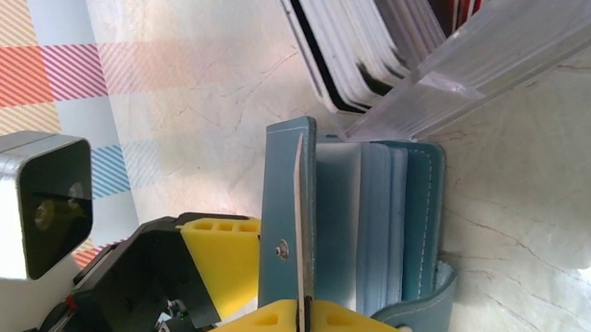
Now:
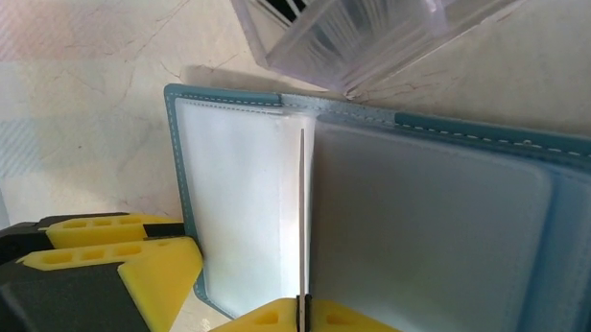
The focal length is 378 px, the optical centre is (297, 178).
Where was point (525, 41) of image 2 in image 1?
[548, 103]
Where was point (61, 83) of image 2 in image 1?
[185, 116]
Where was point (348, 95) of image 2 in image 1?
[413, 139]
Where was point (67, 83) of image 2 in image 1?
[189, 117]
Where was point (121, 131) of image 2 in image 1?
[232, 157]
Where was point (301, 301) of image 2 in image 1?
on the gripper
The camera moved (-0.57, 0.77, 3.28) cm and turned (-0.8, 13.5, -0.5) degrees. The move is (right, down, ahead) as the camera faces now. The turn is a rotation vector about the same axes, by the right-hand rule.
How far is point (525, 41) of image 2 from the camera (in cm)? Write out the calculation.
Match in image 1: (548, 103)
Lens distortion: small
Corrected for the turn = (548, 103) rotated by (0.8, -13.5, 0.5) degrees = (436, 108)
Disparity in x = 436 - 525 = -89 px
Pixels from centre = 436 - 297 = 139 px
Depth = (focal length * move right - pixels from centre * move ahead) / disparity = (378 * (-0.57) - 139 * 3.28) / (-89) = (-215.46 - 455.92) / (-89) = -671.38 / (-89) = 7.5 cm
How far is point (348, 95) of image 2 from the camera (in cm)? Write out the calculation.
Match in image 1: (413, 139)
Lens distortion: small
Corrected for the turn = (413, 139) rotated by (0.8, -13.5, 0.5) degrees = (321, 136)
Disparity in y = 136 - 95 = 41 px
Pixels from centre = 136 - 178 = -42 px
Depth = (focal length * move down - pixels from centre * move ahead) / disparity = (378 * 0.77 - (-42) * 3.28) / 41 = (291.06 - (-137.76)) / 41 = 428.82 / 41 = 10.5 cm
